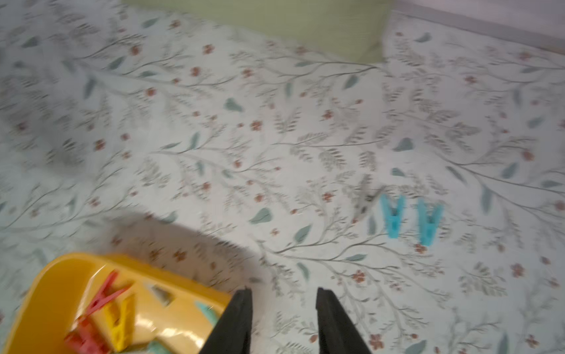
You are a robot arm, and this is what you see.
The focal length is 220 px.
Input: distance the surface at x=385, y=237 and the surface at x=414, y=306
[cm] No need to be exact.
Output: ~9 centimeters
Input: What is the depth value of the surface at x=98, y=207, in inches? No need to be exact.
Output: ~13 inches
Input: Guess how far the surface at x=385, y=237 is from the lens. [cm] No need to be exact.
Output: ~30 centimeters
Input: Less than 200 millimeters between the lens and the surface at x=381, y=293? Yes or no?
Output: no
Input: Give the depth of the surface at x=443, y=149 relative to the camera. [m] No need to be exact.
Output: ~0.32 meters
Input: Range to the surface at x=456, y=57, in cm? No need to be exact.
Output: ~34 centimeters
